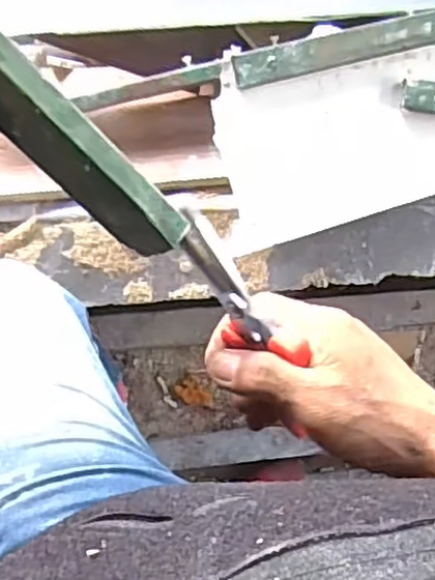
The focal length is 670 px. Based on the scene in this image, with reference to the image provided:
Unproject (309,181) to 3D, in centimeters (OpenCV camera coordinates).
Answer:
(11.3, -12.8, 82.8)

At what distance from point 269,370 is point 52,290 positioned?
46.5 centimetres

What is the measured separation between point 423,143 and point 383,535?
29.45 inches

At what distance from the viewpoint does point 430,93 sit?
83.0cm

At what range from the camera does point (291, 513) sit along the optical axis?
0.622ft

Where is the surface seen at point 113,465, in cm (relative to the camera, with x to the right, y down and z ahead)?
(-8.5, 14.5, 54.8)

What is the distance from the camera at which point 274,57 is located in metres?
0.78

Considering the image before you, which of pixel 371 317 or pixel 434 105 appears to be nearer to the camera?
pixel 434 105

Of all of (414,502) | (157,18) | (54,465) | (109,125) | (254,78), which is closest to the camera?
(414,502)

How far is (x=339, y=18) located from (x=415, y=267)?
32.3 centimetres

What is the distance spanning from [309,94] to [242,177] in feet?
0.41

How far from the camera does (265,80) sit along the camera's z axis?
777 mm

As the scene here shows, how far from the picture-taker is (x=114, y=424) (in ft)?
1.95

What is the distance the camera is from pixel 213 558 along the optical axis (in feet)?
0.61

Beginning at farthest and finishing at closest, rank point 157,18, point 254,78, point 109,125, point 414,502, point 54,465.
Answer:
point 109,125, point 157,18, point 254,78, point 54,465, point 414,502

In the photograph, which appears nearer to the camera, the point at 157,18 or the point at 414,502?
the point at 414,502

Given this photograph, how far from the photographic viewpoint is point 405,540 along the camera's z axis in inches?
7.22

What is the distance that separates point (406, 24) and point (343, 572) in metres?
0.77

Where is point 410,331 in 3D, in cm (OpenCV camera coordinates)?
(37.5, 8.1, 126.9)

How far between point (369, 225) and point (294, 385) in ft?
2.09

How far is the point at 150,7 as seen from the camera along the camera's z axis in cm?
84.9

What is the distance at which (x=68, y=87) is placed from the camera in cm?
102.0

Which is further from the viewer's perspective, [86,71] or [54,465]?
[86,71]
